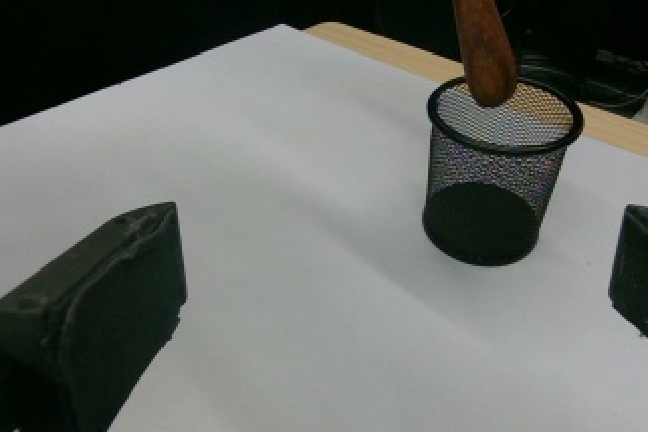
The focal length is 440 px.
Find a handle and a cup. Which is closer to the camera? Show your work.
Handle: pixel (483, 43), depth: about 24.2 cm
Cup: pixel (497, 130), depth: about 30.6 cm
Comparison: 24.2 < 30.6
Closer: handle
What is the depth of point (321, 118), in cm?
44.3
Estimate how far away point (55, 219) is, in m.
0.341
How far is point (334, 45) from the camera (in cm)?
57.6
